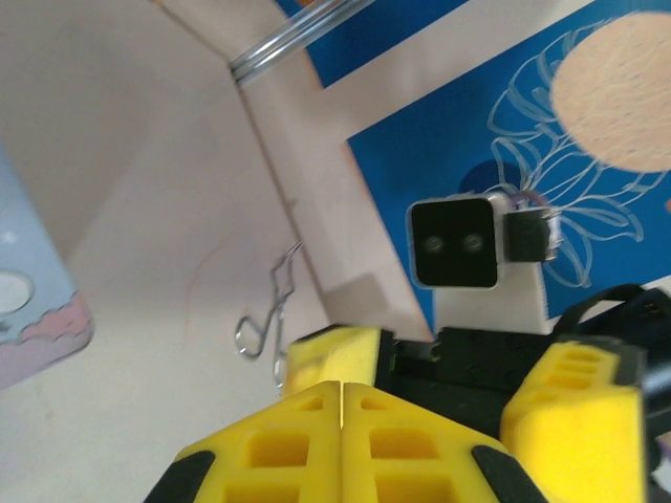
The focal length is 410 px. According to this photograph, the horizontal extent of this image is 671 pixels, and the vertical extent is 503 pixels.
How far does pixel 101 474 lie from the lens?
0.243m

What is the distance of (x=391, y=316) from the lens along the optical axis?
2.313 ft

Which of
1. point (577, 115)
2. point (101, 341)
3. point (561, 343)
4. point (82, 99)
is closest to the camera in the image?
point (561, 343)

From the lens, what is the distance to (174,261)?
0.387 meters

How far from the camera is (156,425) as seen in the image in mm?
292

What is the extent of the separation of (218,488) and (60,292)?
0.583 feet

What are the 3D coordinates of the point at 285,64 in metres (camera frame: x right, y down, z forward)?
(-0.098, -0.363, 0.798)

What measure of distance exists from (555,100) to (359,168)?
1.081ft

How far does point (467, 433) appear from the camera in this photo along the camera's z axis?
67 mm

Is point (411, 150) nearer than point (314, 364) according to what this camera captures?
No

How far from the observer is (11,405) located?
0.218m

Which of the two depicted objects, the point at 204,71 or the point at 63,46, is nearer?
the point at 63,46

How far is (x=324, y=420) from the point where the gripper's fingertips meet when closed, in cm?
2.2

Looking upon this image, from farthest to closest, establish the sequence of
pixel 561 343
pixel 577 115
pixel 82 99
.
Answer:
pixel 577 115, pixel 82 99, pixel 561 343

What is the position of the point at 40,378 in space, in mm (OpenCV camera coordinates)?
(-172, 74, 237)

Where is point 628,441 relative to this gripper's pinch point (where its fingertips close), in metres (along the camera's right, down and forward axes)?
(0.066, 0.009, 0.001)

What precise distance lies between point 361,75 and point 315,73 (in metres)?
0.092

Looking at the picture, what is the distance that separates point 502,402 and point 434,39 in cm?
70.1

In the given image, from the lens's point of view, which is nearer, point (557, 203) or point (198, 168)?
point (198, 168)

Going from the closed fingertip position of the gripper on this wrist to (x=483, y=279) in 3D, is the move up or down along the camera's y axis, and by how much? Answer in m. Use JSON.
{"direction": "up", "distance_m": 0.022}

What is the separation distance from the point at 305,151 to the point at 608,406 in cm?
72.6

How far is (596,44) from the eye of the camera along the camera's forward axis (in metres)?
0.622

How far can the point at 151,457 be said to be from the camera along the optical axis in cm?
27.7

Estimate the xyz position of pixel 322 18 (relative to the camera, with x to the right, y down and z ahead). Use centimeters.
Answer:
(-2.5, -43.1, 75.8)

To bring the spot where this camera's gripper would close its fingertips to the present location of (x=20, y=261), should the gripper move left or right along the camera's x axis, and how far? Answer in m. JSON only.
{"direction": "left", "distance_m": 0.141}

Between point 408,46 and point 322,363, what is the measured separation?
71.6cm

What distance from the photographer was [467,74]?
27.06 inches
